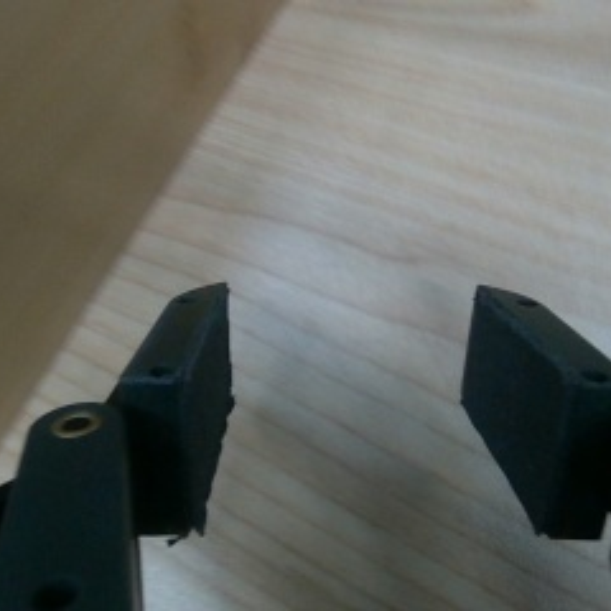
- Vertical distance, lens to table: 12 centimetres.
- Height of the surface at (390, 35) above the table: 0 centimetres.
